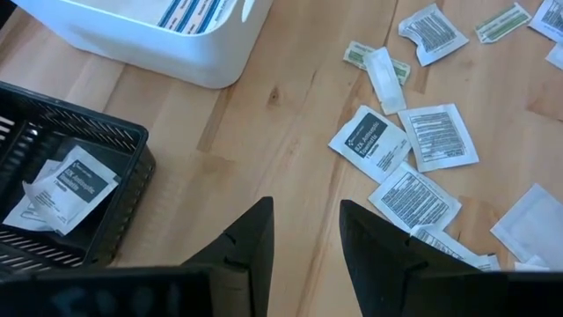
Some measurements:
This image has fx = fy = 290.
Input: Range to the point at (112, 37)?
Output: 21.4 cm
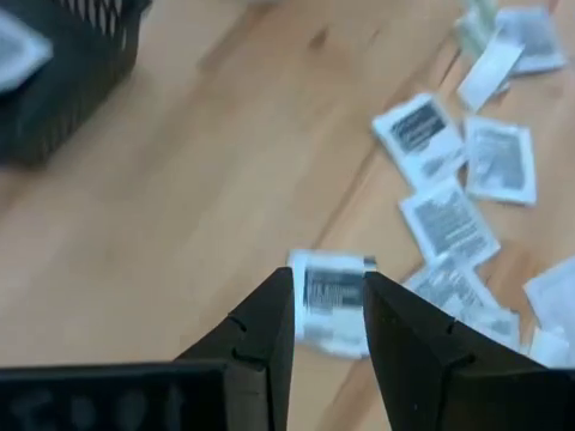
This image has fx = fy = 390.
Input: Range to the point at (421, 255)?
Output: 23.5 cm
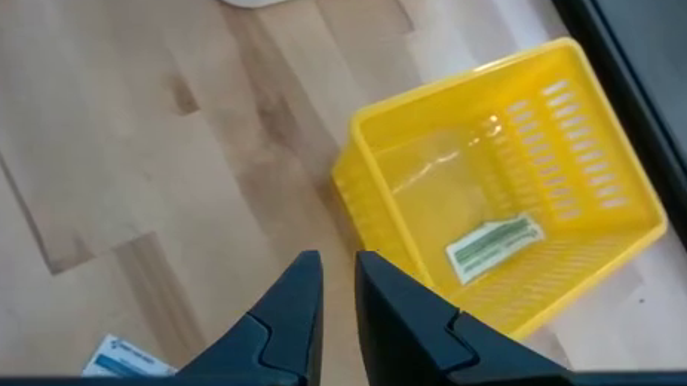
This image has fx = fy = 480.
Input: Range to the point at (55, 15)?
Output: 20.7 cm
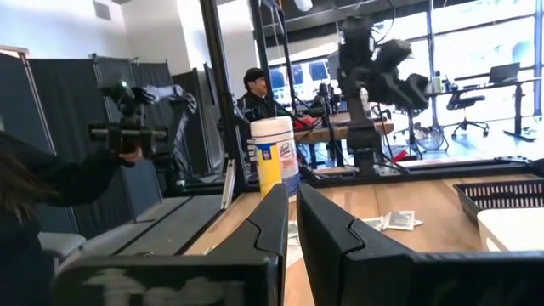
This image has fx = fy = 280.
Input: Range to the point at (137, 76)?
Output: 346.0 cm
